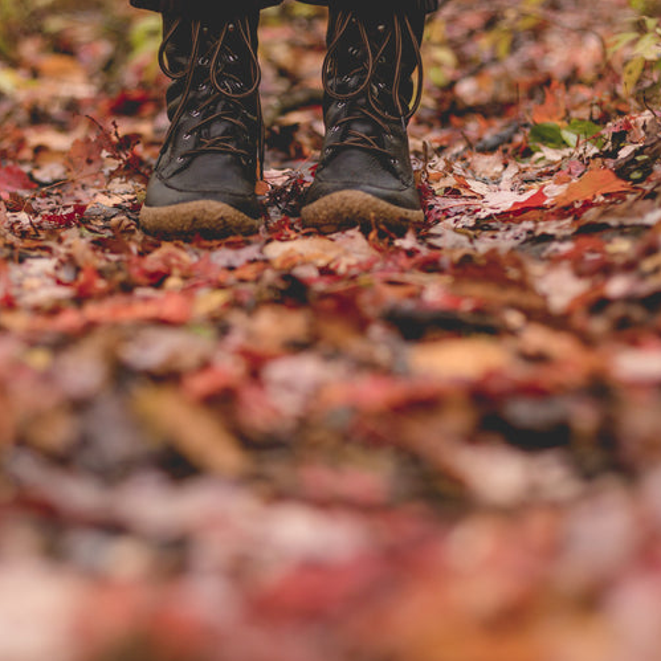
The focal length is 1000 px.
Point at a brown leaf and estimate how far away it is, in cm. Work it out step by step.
Position in the image: (191, 431)
Edges: (137, 391), (245, 470)
Size in pixels = sqrt((245 - 137)^2 + (470 - 391)^2) = 134 px
True size ≈ 7.6 cm
Depth = focal length * true size / size in pixels = 1000 * 7.6 / 134 = 56.7 cm
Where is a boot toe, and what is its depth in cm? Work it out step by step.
Position in the image: (360, 212)
Edges: (301, 211), (424, 213)
Size in pixels = sqrt((424 - 301)^2 + (213 - 211)^2) = 123 px
True size ≈ 10.7 cm
Depth = focal length * true size / size in pixels = 1000 * 10.7 / 123 = 87.0 cm
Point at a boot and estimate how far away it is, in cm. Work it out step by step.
Position in the image: (208, 131)
Edges: (200, 232), (216, 23)
Size in pixels = sqrt((216 - 200)^2 + (232 - 23)^2) = 210 px
True size ≈ 19.2 cm
Depth = focal length * true size / size in pixels = 1000 * 19.2 / 210 = 91.4 cm
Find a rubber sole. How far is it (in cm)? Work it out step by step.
Position in the image: (196, 220)
Edges: (139, 219), (258, 221)
Size in pixels = sqrt((258 - 139)^2 + (221 - 219)^2) = 119 px
True size ≈ 10.5 cm
Depth = focal length * true size / size in pixels = 1000 * 10.5 / 119 = 88.2 cm
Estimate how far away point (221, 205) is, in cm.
87.4
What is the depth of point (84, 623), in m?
0.453
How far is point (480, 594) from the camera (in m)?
0.463
